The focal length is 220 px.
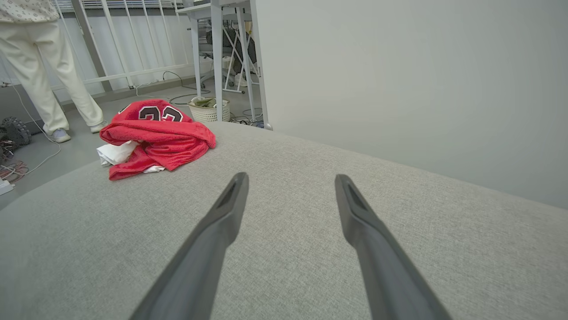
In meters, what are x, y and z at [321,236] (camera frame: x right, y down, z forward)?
(0.040, 0.082, 0.227)

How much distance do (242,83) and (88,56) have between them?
1661mm

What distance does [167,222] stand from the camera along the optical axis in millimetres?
265

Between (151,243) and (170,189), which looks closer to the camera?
(151,243)

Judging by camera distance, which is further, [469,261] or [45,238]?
[45,238]

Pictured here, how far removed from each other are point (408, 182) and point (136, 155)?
0.45 meters

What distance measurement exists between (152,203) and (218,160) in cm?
12.5

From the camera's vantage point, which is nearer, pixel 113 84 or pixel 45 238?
pixel 45 238

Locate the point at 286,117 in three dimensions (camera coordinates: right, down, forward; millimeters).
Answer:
(13, -151, 794)

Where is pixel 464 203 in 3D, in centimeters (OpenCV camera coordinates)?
(22.7, 5.7, 26.6)

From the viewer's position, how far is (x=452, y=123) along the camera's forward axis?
457mm

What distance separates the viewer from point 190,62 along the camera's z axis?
116.96 inches

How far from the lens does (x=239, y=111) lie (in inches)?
73.25

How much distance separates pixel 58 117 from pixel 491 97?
2685 millimetres

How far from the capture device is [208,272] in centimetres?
6.4

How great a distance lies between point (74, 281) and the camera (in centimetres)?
21.2

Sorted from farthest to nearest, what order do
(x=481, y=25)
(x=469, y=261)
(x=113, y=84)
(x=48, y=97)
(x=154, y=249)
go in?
(x=113, y=84) → (x=48, y=97) → (x=481, y=25) → (x=154, y=249) → (x=469, y=261)

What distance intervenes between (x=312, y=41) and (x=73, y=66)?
2066 millimetres

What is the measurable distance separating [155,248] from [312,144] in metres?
0.31

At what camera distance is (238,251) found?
0.723ft

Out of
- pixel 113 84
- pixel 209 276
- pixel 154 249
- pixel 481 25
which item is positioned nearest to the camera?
pixel 209 276

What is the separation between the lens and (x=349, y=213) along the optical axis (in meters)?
0.08

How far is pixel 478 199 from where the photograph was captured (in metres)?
0.27
